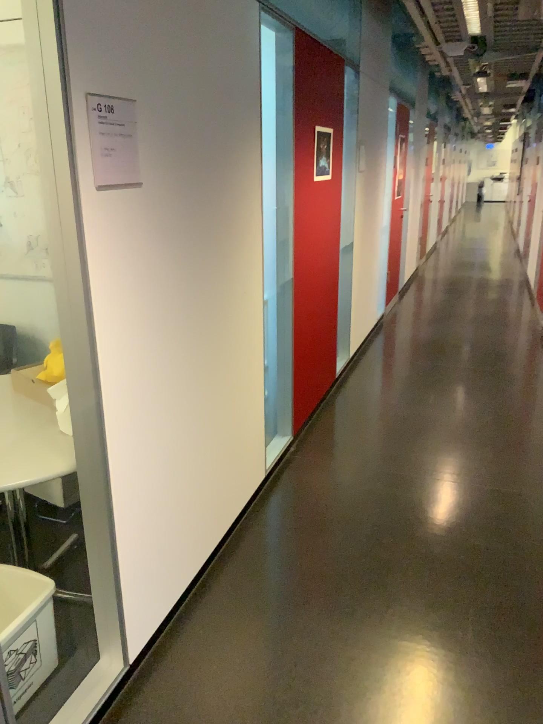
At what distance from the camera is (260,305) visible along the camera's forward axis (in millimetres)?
2936

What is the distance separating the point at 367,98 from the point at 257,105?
2630 mm

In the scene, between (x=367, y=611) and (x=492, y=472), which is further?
(x=492, y=472)

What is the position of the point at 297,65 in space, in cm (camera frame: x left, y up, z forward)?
(-13, 147, 305)

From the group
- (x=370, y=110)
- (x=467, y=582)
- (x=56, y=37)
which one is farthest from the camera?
(x=370, y=110)

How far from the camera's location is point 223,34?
6.95ft

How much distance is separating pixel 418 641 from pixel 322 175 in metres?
2.52

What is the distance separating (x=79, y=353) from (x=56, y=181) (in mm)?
430

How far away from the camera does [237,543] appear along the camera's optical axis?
102 inches

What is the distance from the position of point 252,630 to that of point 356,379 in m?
2.65

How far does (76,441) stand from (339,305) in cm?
285

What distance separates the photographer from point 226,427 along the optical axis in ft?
8.10

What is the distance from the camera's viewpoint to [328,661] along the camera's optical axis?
195 cm

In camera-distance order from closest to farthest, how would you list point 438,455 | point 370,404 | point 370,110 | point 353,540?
point 353,540 → point 438,455 → point 370,404 → point 370,110

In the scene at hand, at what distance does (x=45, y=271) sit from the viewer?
2934 mm

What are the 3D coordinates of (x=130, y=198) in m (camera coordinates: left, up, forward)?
(0.38, 0.42, 1.63)

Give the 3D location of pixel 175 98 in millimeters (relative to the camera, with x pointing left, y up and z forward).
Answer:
(287, 772, 1820)

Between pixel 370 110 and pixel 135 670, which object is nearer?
pixel 135 670

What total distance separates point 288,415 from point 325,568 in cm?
112

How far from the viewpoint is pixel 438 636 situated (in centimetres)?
205

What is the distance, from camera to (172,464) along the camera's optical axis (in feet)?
6.57

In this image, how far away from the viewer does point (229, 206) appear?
2.29m

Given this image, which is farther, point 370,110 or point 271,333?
point 370,110
